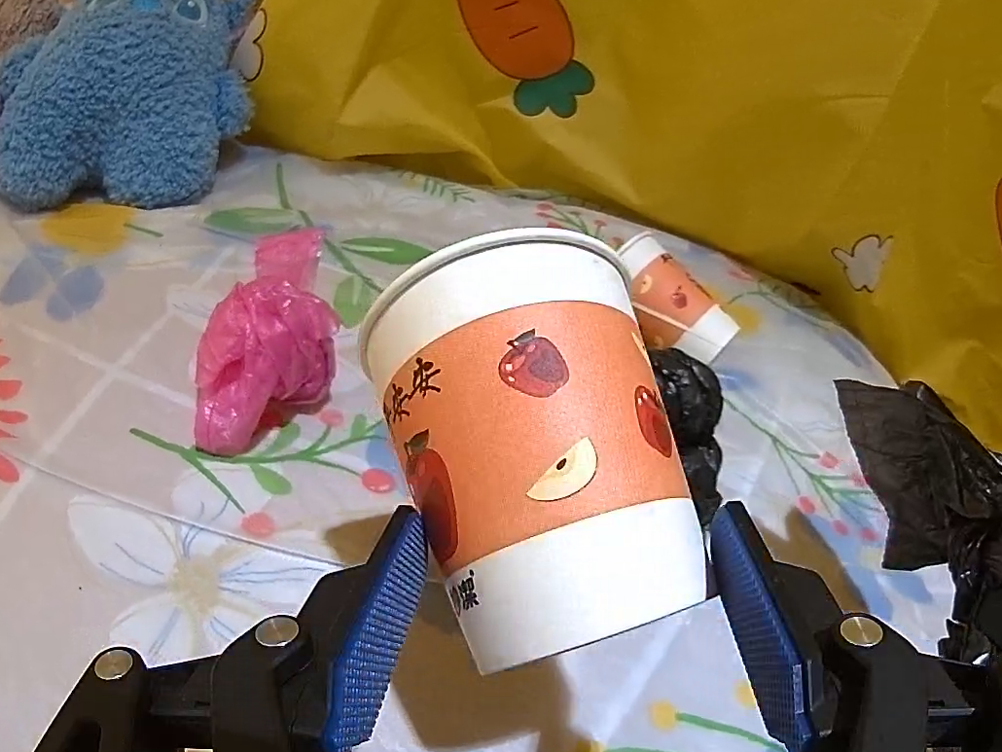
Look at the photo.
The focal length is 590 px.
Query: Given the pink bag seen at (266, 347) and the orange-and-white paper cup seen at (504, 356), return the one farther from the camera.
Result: pink bag
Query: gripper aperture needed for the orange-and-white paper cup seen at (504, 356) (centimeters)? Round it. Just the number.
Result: 5
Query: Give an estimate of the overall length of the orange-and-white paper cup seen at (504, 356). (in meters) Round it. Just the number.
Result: 0.08
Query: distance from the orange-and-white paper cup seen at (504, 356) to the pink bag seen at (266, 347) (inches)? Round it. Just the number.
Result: 5
